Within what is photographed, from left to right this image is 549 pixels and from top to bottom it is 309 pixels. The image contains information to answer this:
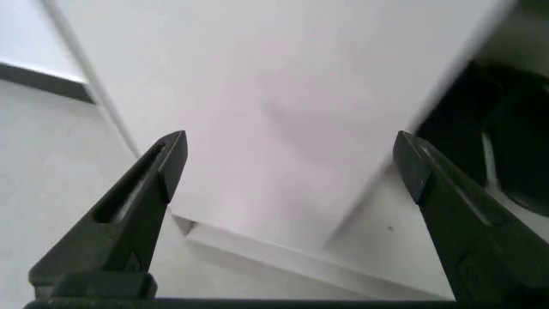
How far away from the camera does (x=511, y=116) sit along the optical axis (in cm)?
33.4

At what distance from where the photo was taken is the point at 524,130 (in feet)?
1.043

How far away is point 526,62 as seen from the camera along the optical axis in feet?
1.100

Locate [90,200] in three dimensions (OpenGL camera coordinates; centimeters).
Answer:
(-43.2, -10.9, -66.4)

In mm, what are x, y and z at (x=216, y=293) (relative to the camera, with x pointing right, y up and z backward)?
(-112, -279, -560)

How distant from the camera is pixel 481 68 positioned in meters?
0.377

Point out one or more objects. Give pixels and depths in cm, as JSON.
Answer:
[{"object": "black slippers", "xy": [507, 120], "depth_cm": 33.5}]

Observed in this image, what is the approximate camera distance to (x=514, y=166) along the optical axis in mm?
311

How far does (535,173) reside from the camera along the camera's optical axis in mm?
295

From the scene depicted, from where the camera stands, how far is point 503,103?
0.347 metres

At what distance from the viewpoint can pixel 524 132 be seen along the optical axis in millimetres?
317
